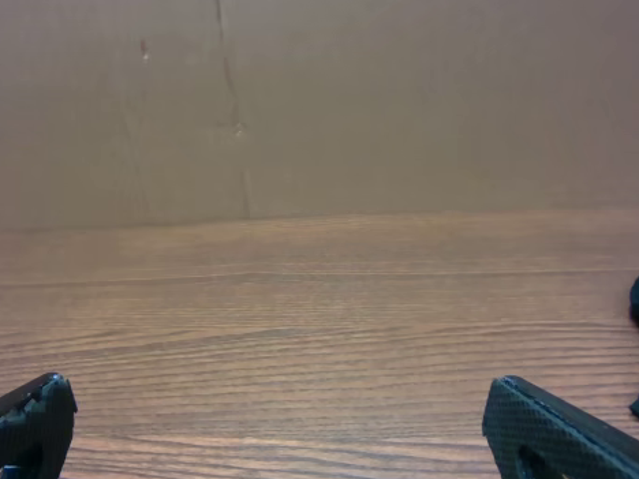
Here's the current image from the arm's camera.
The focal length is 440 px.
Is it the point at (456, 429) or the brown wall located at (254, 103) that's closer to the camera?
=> The point at (456, 429).
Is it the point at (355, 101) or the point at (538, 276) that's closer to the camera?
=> The point at (538, 276).
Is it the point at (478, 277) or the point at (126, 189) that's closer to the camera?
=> The point at (478, 277).
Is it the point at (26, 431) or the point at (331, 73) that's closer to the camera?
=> The point at (26, 431).
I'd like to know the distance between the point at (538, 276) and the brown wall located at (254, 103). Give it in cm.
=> 38.4 cm.
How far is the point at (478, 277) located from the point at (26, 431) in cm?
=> 45.7 cm.
